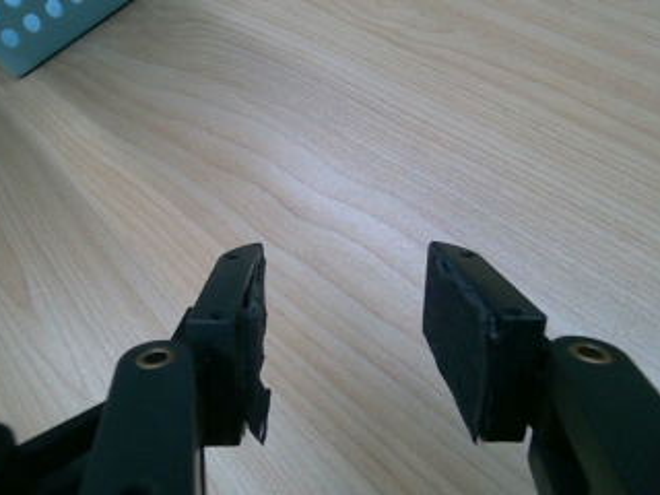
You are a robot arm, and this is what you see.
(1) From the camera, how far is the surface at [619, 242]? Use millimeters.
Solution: About 167 mm from the camera.
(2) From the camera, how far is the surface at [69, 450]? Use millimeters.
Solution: About 61 mm from the camera.
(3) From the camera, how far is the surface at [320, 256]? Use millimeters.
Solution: About 178 mm from the camera.
